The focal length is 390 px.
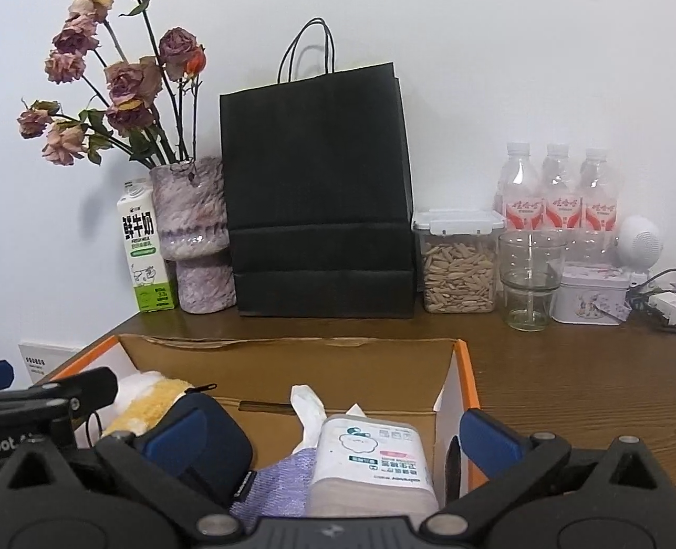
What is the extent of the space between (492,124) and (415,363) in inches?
16.06

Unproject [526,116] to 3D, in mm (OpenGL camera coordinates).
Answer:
(276, 242, -500)

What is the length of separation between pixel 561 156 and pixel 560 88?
111 millimetres

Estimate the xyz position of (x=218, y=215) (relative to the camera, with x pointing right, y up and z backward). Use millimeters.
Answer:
(-178, 91, -564)

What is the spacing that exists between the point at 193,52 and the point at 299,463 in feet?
1.569

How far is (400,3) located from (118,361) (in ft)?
2.008

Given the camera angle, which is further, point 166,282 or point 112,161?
point 112,161

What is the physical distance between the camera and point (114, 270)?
768mm

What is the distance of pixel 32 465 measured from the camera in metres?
0.060

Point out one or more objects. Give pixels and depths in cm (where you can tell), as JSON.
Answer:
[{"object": "white tissue pack", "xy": [367, 459], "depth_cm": 18.5}, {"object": "purple cloth", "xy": [275, 491], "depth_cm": 21.9}, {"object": "tin", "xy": [591, 296], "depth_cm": 42.2}, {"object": "navy pouch", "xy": [222, 443], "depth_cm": 23.1}, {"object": "glass", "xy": [530, 281]}]

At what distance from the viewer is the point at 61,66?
0.426 meters

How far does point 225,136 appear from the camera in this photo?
1.678 ft

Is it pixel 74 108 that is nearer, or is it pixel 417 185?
pixel 417 185

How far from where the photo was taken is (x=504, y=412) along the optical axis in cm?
29.3

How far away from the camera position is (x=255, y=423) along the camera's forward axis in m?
0.313

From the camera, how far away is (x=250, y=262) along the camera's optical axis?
549 mm

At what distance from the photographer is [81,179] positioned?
0.724 metres

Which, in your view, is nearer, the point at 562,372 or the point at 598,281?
the point at 562,372
